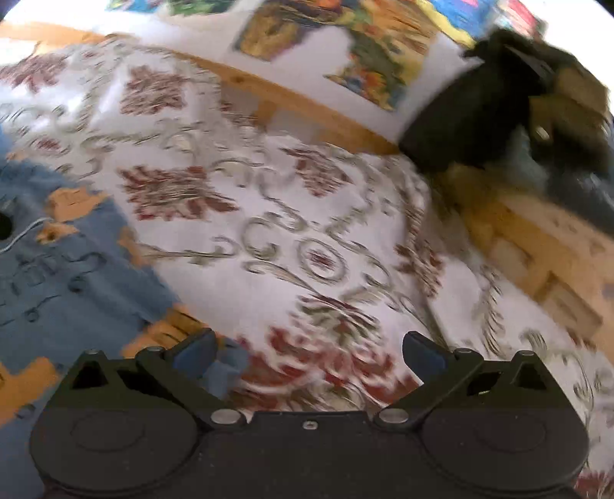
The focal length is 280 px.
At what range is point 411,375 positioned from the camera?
0.216m

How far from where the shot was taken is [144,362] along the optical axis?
74mm

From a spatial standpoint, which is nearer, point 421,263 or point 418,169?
point 421,263

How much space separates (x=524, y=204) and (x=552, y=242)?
4.87 inches

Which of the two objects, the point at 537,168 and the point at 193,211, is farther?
the point at 537,168

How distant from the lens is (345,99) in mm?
748

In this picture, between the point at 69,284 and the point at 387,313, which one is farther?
the point at 387,313

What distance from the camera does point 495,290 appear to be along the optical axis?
0.959ft

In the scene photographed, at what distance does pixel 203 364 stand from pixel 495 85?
656mm

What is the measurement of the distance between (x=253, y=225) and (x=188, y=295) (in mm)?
155

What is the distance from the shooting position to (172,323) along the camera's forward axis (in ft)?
0.455

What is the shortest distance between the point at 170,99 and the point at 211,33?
394 mm

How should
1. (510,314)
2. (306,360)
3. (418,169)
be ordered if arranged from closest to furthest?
1. (306,360)
2. (510,314)
3. (418,169)

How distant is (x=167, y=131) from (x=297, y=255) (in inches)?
12.69

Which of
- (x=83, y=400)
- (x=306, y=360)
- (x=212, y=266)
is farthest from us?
(x=212, y=266)

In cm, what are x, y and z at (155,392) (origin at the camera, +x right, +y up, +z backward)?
(-4.4, -3.7, -6.8)

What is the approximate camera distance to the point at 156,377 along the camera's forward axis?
0.068 meters

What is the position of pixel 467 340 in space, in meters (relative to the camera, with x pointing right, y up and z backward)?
(0.162, -0.078, -0.259)

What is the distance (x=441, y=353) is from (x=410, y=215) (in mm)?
408

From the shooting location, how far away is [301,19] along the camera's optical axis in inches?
24.22

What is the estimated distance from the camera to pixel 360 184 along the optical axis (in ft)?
1.804

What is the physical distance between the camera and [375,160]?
60.6 centimetres

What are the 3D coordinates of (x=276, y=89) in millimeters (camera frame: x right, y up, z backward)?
(-93, 477, -672)
